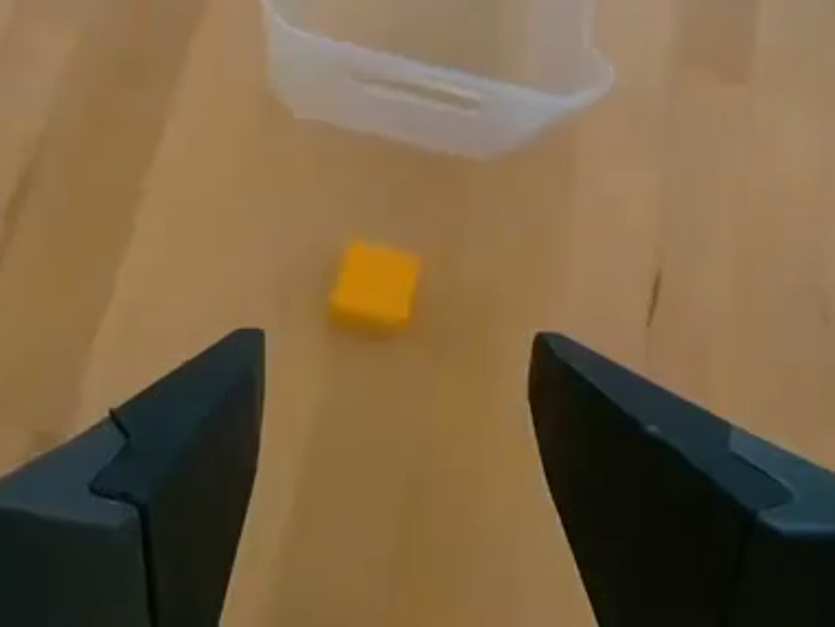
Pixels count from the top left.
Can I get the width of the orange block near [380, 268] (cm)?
3.0 cm.
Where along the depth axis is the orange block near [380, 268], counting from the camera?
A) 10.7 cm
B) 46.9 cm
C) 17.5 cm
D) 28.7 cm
D) 28.7 cm
